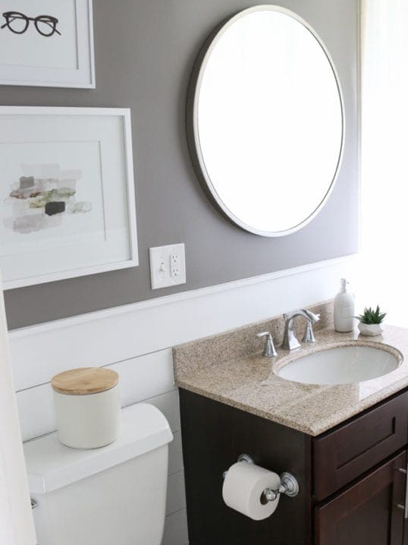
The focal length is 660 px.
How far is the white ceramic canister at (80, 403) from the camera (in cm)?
159.0
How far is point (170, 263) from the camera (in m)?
1.920
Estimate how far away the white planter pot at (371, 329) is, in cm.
233.8
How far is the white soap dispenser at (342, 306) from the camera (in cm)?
237.3
